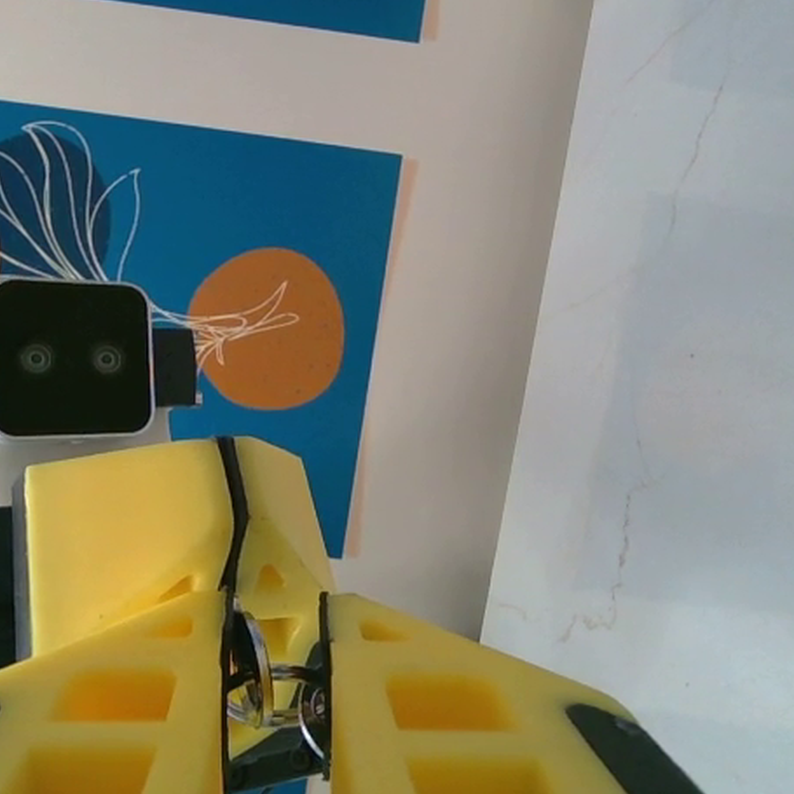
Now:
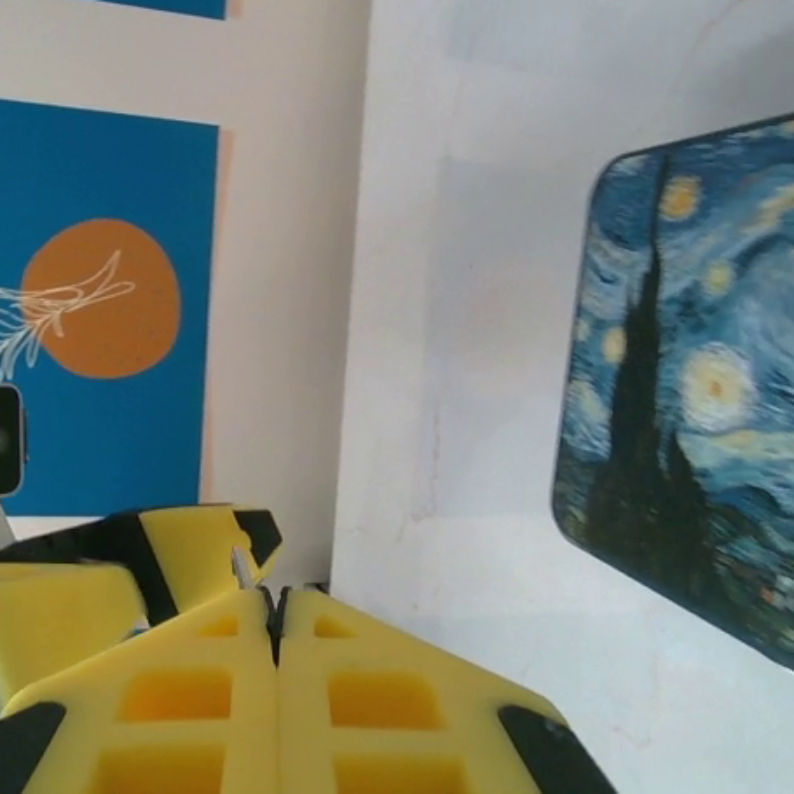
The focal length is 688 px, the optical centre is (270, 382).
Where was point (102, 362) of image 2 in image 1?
[259, 392]
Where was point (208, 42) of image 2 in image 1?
[398, 66]
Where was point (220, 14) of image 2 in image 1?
[414, 37]
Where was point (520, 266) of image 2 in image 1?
[764, 368]
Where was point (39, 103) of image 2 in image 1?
[221, 129]
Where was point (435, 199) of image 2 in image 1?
[650, 263]
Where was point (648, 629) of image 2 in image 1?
out of view
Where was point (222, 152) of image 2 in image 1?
[403, 183]
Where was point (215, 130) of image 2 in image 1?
[398, 159]
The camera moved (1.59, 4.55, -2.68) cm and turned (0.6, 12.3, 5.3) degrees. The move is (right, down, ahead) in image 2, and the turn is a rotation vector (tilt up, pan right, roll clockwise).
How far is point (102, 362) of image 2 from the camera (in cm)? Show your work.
Match in image 1: (259, 392)
Lens distortion: small
With the camera's turn undone = (259, 392) rotated by (-0.6, -12.3, -5.3) degrees = (110, 408)
Parallax in y = 408 - 362 = 46 px
Pixels from centre = 408 - 382 = 26 px
Depth = (focal length * move down - pixels from centre * move ahead) / parallax = (688 * 4.55 - 26 * (-2.68)) / 46 = (3130.4 - (-69.68)) / 46 = 3200.08 / 46 = 69.6 cm
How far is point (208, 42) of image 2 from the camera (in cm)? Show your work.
Match in image 1: (398, 66)
Lens distortion: small
With the camera's turn undone = (398, 66) rotated by (-0.6, -12.3, -5.3) degrees = (220, 75)
Parallax in y = 75 - 42 = 33 px
Pixels from centre = 75 - 382 = -307 px
Depth = (focal length * move down - pixels from centre * move ahead) / parallax = (688 * 4.55 - (-307) * (-2.68)) / 33 = (3130.4 - 822.76) / 33 = 2307.64 / 33 = 69.9 cm
